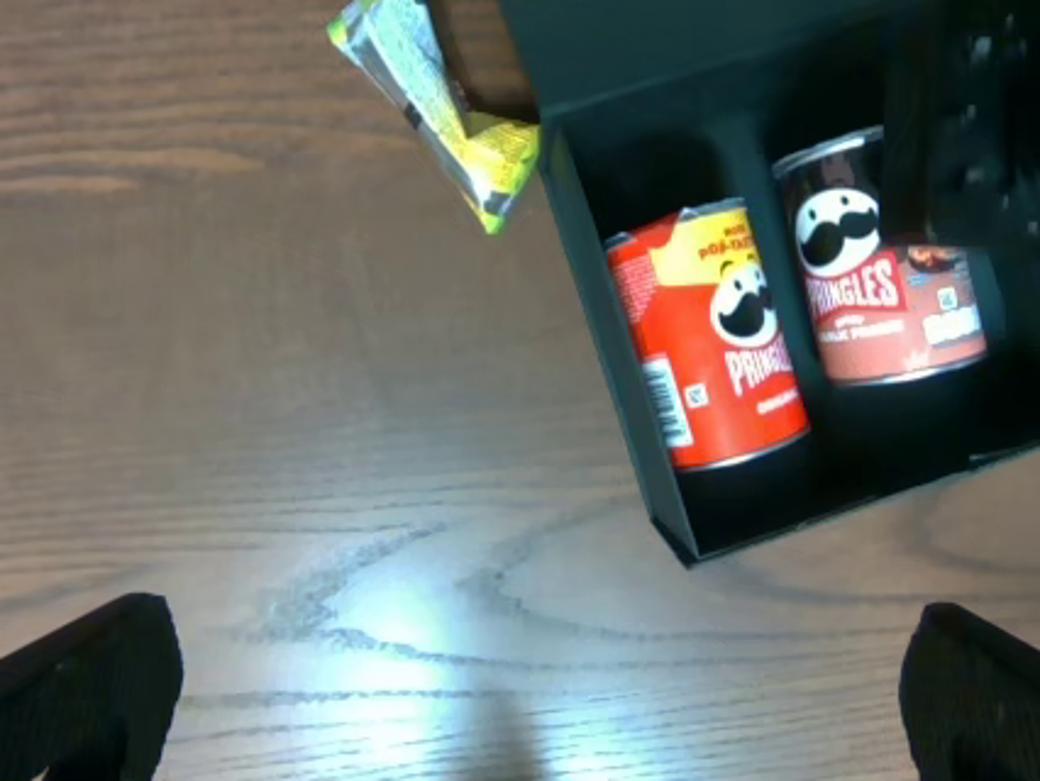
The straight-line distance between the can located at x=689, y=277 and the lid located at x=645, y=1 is 0.112 meters.
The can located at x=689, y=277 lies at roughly 0.311 meters from the camera.
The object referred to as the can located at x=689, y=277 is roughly 0.100 meters long.
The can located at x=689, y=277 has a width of 0.057 meters.
